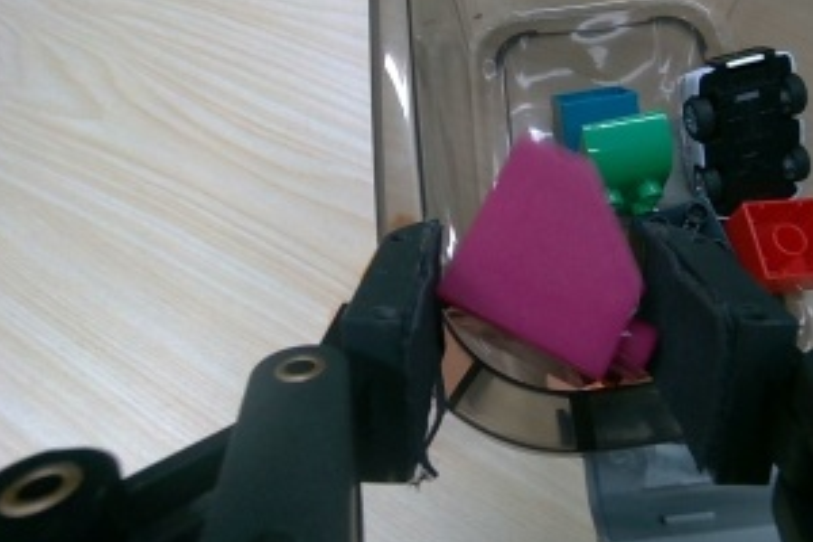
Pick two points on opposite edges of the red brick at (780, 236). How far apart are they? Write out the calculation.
Actual span ≈ 3.4 cm
Endpoints: (767, 202), (800, 288)
Span in pixels = sqrt((800 - 767)^2 + (288 - 202)^2) = 92 px
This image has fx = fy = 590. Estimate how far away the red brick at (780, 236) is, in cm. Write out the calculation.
Distance from the camera = focal length * actual span / span in pixels = 590 * 3.4 / 92 = 21.8 cm
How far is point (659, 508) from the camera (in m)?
0.093
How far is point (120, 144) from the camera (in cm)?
29.5
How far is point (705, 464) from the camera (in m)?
0.074
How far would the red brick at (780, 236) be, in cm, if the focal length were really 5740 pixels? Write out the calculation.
Distance from the camera = focal length * actual span / span in pixels = 5740 * 3.4 / 92 = 212.1 cm
